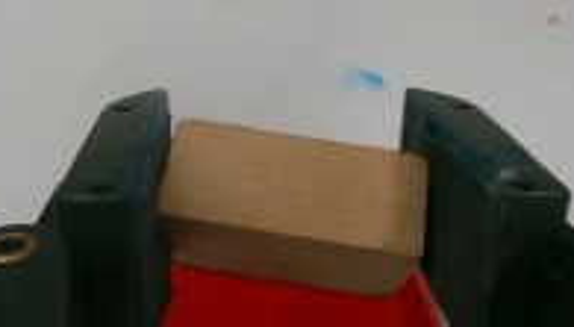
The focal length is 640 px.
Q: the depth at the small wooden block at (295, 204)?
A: 88 millimeters
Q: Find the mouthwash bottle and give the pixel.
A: mouthwash bottle not found
